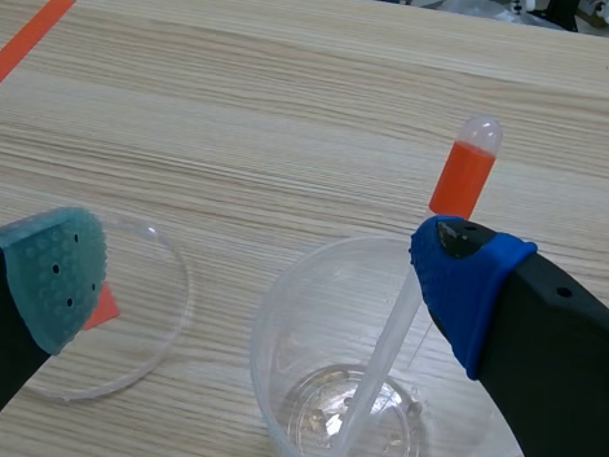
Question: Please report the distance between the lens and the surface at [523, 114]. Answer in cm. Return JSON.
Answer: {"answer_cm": 33.5}

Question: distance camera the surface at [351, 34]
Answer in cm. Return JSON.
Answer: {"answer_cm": 37.8}

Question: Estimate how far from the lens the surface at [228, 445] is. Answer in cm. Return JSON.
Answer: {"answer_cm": 21.3}

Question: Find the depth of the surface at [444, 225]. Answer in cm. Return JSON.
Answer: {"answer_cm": 11.5}

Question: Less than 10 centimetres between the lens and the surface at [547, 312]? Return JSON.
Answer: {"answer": true}

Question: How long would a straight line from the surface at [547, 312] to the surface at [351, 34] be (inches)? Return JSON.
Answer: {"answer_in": 13.2}

